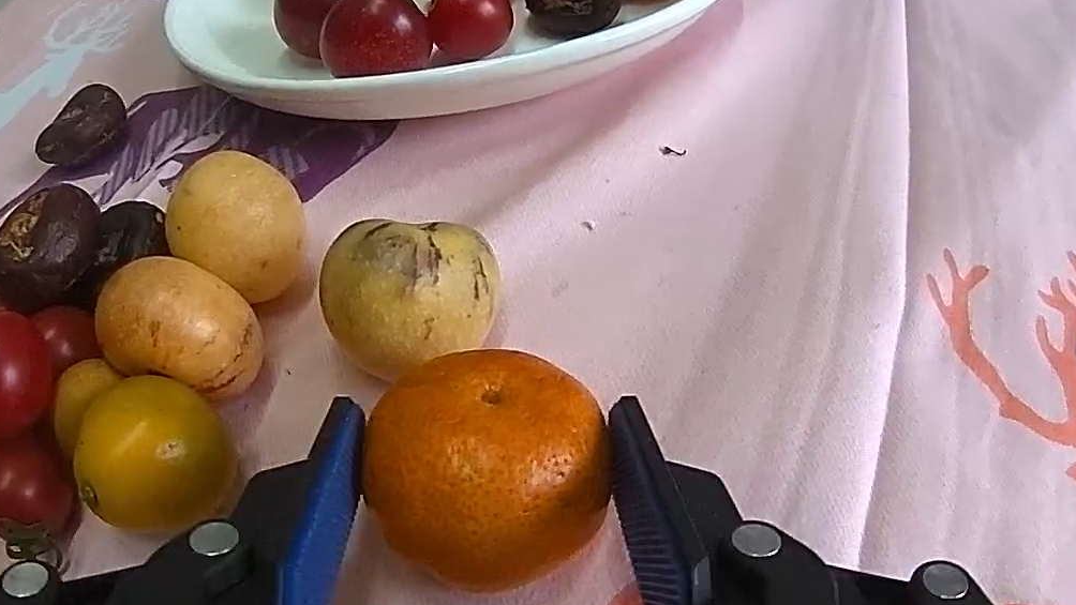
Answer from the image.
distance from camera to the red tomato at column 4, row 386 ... 12 cm.
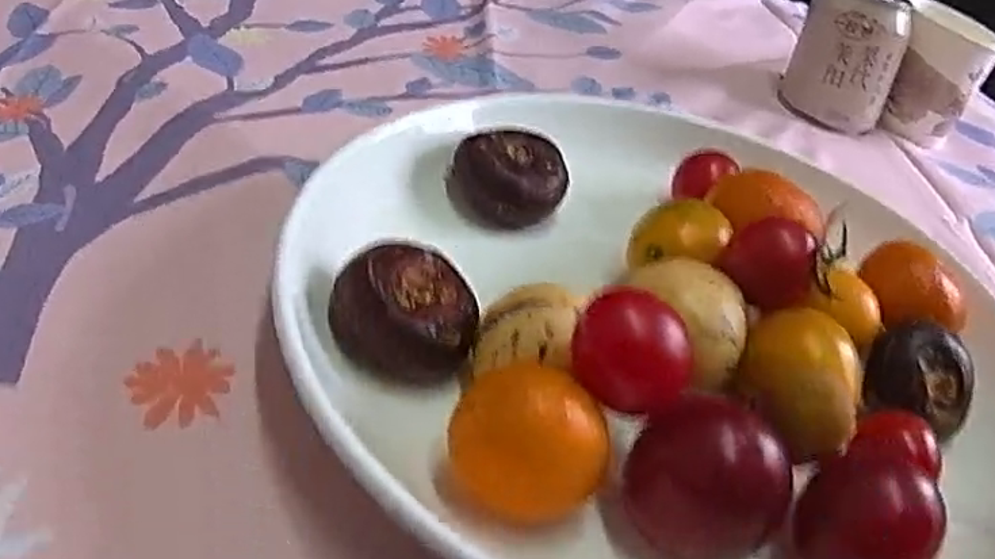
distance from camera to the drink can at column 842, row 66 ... 45 cm.
